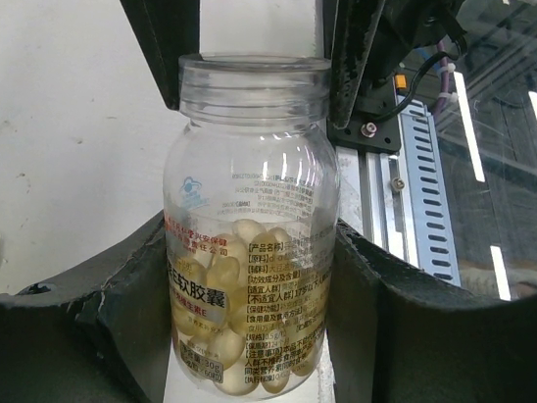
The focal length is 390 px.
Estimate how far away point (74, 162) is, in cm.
26.8
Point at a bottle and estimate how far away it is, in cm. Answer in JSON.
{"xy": [251, 186], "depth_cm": 9.2}
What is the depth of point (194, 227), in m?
0.095
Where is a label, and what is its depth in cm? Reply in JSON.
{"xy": [207, 368], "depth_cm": 10.6}
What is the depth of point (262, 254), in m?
0.093
